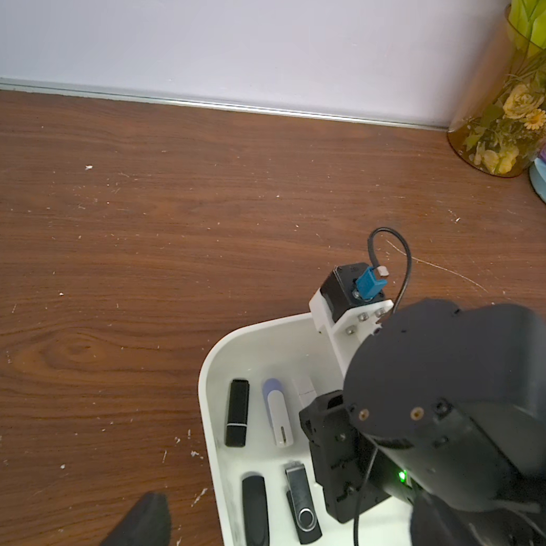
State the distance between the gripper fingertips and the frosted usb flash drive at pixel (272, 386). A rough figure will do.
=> 10 in
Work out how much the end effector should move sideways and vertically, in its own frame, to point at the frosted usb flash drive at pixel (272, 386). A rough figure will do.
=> left: 1 in, down: 5 in
